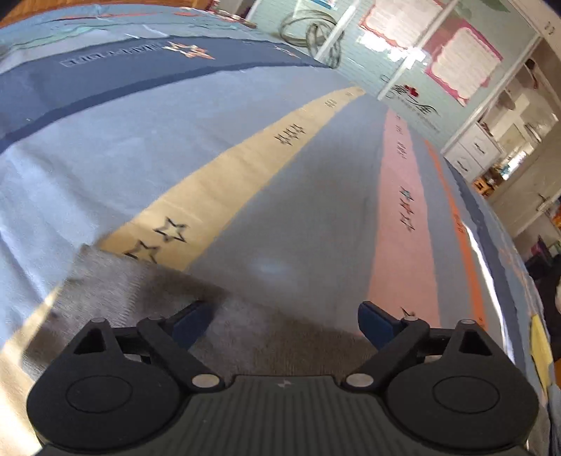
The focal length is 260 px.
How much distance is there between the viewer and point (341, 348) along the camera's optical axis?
0.549ft

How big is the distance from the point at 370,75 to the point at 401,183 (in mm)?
1786

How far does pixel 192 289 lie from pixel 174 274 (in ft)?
0.047

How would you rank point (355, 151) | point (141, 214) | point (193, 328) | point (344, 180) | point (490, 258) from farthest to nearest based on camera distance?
point (490, 258)
point (355, 151)
point (344, 180)
point (141, 214)
point (193, 328)

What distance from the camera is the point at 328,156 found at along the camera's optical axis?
35.7 cm

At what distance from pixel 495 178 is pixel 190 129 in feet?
15.739

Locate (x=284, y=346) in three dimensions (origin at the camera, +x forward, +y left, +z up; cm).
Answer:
(15.0, -0.1, -6.3)

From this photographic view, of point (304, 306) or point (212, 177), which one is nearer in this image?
point (304, 306)

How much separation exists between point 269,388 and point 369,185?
0.357 metres

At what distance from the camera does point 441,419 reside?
0.129ft

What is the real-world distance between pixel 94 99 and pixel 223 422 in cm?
33.4

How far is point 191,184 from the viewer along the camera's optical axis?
208 millimetres

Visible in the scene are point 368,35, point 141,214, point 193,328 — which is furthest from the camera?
point 368,35

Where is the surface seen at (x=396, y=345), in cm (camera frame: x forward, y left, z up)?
(7.9, -3.9, -3.5)

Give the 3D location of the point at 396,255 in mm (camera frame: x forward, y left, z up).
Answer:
(286, -131, -15)

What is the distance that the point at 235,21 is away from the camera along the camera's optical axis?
39.73 inches

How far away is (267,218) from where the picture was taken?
22.5 cm

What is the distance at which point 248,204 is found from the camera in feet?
0.738

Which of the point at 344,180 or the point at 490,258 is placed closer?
the point at 344,180

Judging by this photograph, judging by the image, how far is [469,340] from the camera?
73mm

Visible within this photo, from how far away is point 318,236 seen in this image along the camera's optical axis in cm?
24.1

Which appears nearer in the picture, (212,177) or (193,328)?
(193,328)

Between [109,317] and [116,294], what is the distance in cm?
1.4
